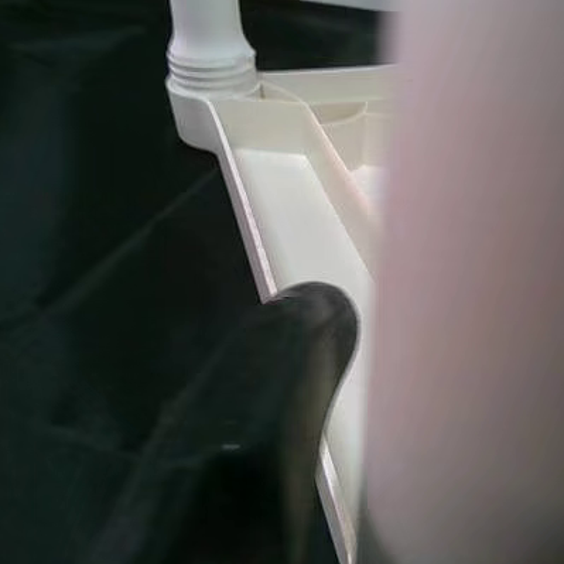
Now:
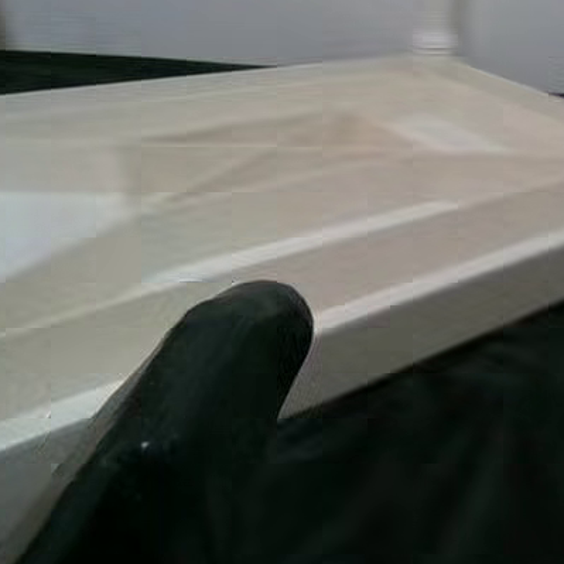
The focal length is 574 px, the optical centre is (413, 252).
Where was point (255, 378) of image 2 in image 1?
on the gripper
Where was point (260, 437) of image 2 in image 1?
on the gripper
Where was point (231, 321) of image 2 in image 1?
on the gripper
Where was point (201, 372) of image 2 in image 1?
on the gripper
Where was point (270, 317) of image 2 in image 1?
on the gripper
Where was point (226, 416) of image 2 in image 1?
on the gripper
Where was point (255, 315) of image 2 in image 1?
on the gripper
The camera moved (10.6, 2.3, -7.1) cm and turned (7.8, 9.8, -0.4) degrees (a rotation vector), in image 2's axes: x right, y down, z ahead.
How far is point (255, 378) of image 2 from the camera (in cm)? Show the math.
In image 1: it moves with the camera, so can't triangulate
Depth ≈ 7.5 cm
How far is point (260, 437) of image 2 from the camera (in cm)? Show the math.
In image 1: it moves with the camera, so can't triangulate
Depth ≈ 7.5 cm
